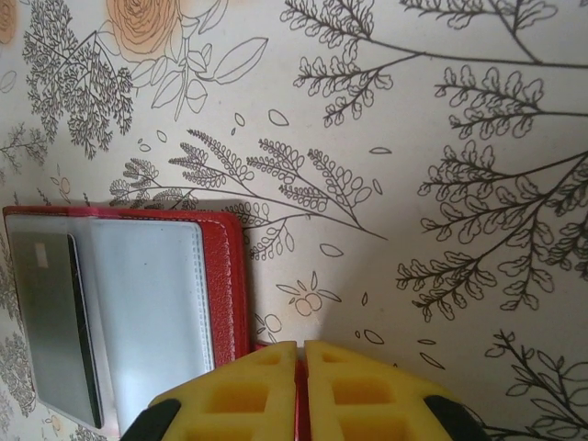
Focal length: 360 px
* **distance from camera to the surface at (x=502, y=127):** 67 mm.
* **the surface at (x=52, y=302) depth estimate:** 164 mm.
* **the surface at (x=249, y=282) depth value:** 108 mm.
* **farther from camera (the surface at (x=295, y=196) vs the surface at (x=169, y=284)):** The surface at (x=169, y=284).
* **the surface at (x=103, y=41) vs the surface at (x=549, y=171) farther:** The surface at (x=103, y=41).
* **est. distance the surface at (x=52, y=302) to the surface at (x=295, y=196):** 139 mm.
